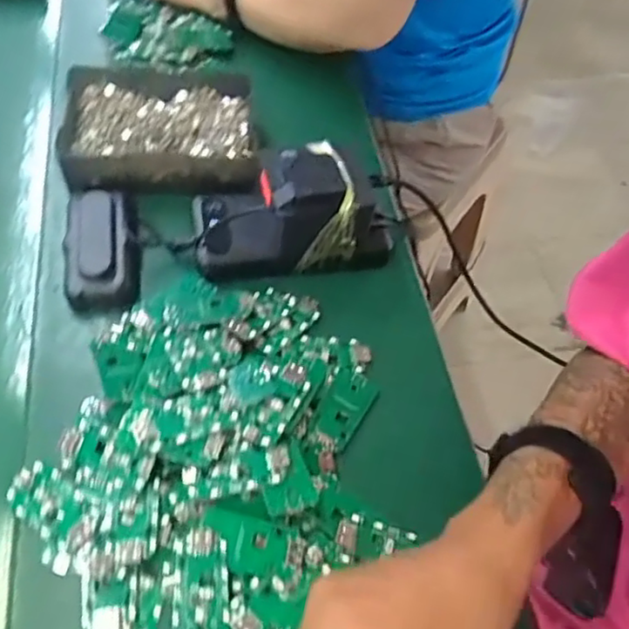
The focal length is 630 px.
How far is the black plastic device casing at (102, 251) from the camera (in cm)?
48.2
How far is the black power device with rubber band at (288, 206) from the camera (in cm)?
47.8
